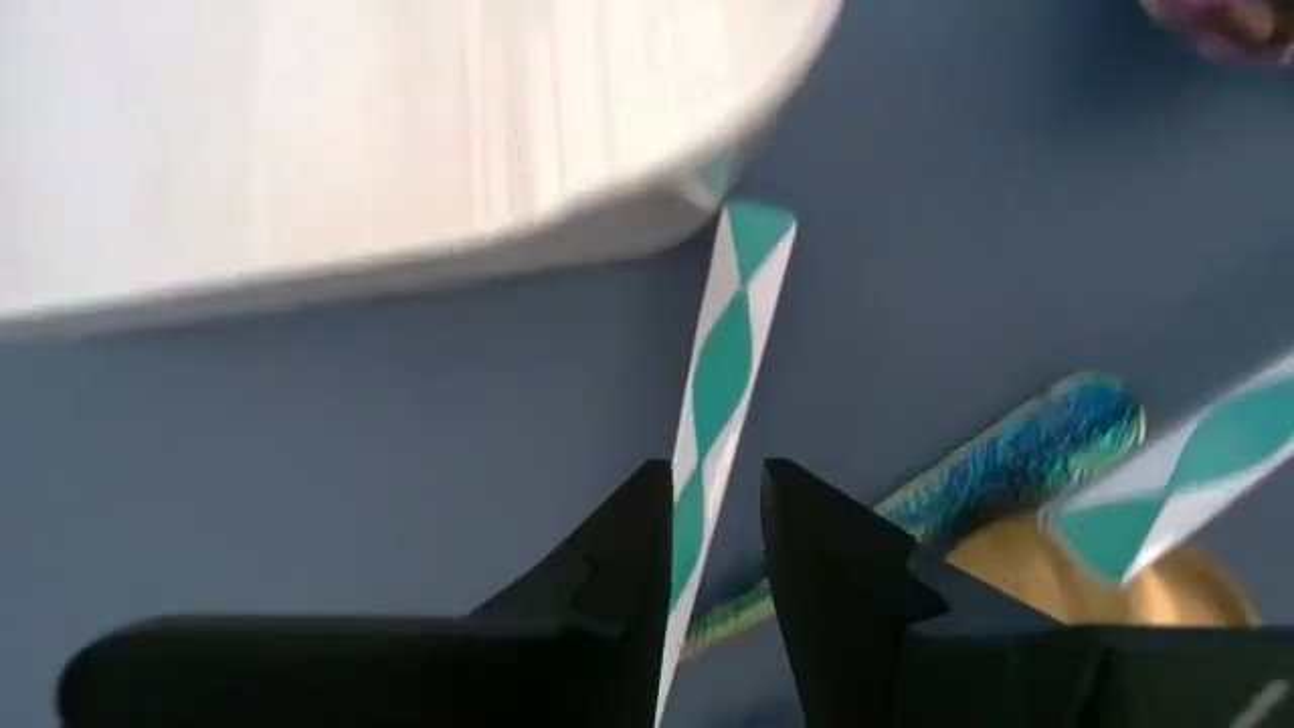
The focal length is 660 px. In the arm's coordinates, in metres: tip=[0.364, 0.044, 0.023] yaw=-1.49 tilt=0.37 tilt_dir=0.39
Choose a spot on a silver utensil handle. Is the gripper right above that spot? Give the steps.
Silver utensil handle: at (712, 405)
Where the gripper would land: (716, 468)
Error right in the picture ≈ -0.001 m
Error up in the picture ≈ 0.012 m
Picture right, in the arm's axes = (cos(yaw), sin(yaw)) = (cos(-1.49), sin(-1.49)) = (0.081, -0.997)
Picture up, in the arm's axes = (-sin(yaw), cos(yaw)) = (0.997, 0.081)
Move = error right × picture right + error up × picture up = -0.001 × (0.081, -0.997) + 0.012 × (0.997, 0.081) = (0.012, 0.002) m
New position = tip + move = (0.364, 0.044) + (0.012, 0.002) = (0.376, 0.046) m
Length of the move = √(0.012² + 0.002²) = 0.012 m
Lined up (within 0.02 m)? 0.012 < 0.02, so yes
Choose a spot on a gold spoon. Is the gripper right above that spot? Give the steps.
Gold spoon: at (1185, 593)
Where the gripper would land: (716, 468)
Error right in the picture ≈ 0.076 m
Error up in the picture ≈ -0.017 m
Picture right, in the arm's axes = (cos(yaw), sin(yaw)) = (cos(-1.49), sin(-1.49)) = (0.081, -0.997)
Picture up, in the arm's axes = (-sin(yaw), cos(yaw)) = (0.997, 0.081)
Move = error right × picture right + error up × picture up = 0.076 × (0.081, -0.997) + (-0.017) × (0.997, 0.081) = (-0.011, -0.077) m
New position = tip + move = (0.364, 0.044) + (-0.011, -0.077) = (0.353, -0.033) m
Length of the move = √((-0.011)² + (-0.077)²) = 0.078 m
Lined up (within 0.02 m)? 0.078 ≥ 0.02, so no
